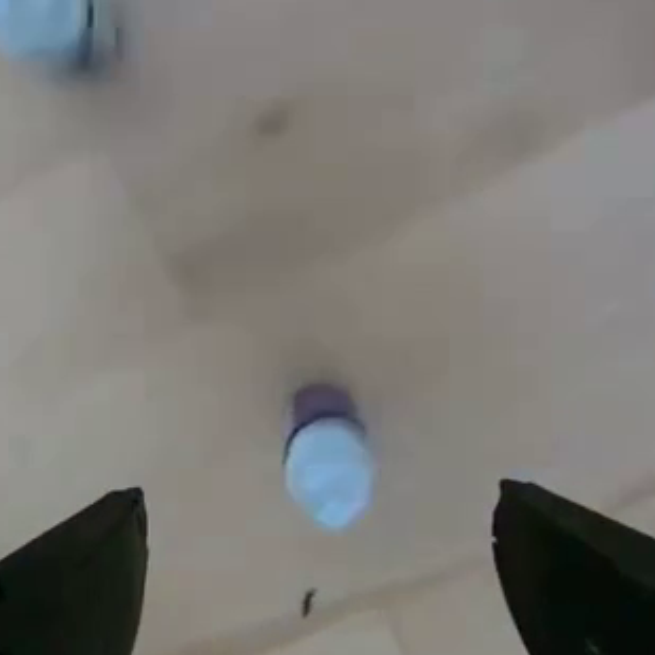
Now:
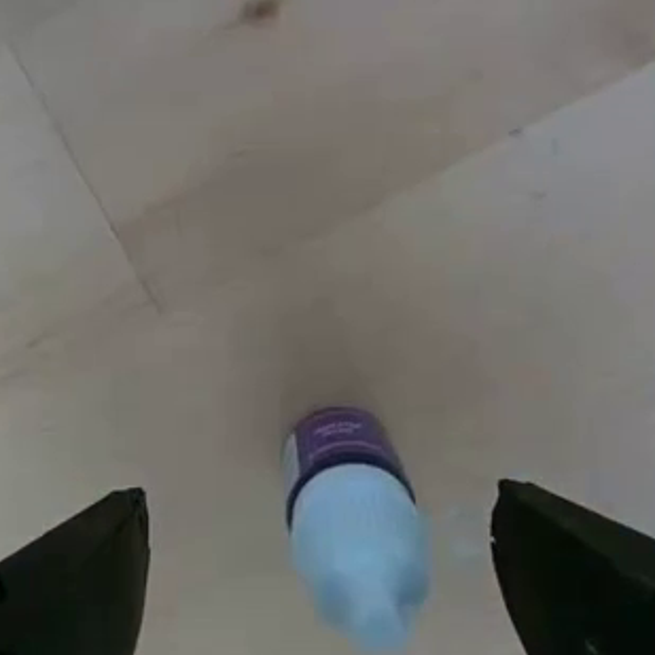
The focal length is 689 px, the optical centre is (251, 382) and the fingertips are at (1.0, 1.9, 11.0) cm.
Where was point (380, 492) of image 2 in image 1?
[347, 439]
